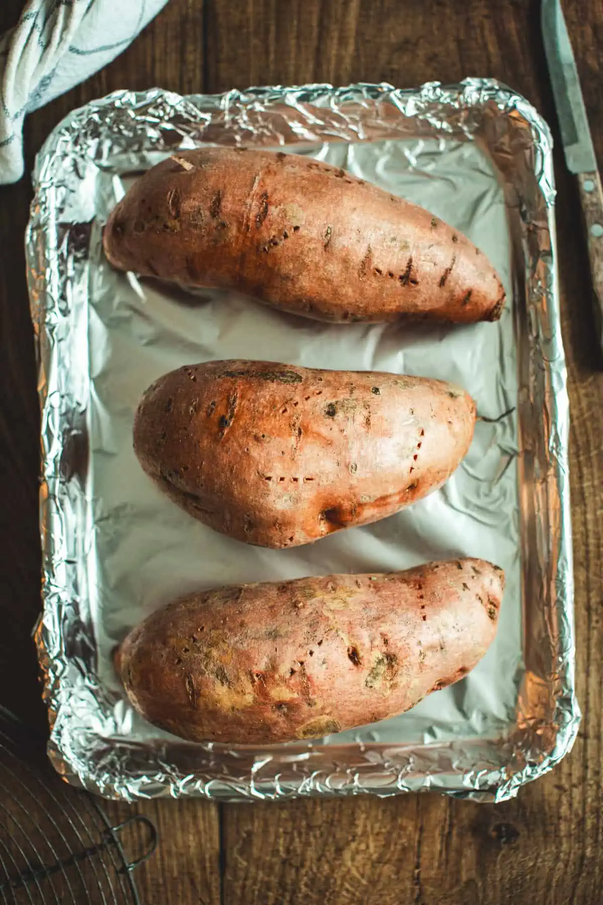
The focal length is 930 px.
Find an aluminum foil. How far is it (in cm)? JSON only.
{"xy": [178, 552], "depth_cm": 43.9}
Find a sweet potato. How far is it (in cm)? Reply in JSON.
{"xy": [298, 239], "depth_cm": 39.5}
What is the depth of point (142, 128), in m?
0.450
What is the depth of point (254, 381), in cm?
38.5
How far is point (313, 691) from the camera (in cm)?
37.6
